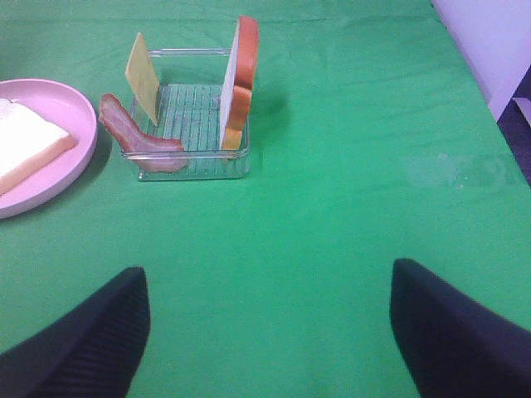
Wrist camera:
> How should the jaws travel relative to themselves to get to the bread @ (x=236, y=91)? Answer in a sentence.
To touch the bread @ (x=236, y=91), the robot must shift its gripper 22 mm left, 11 mm up and 317 mm forward.
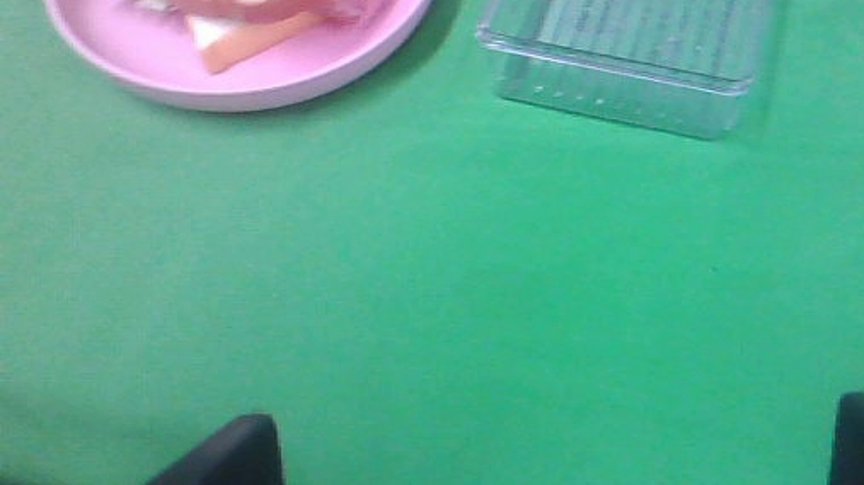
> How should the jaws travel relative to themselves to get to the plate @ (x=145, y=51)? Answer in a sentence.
To touch the plate, the robot must shift its gripper 200 mm left, 6 mm up and 355 mm forward.
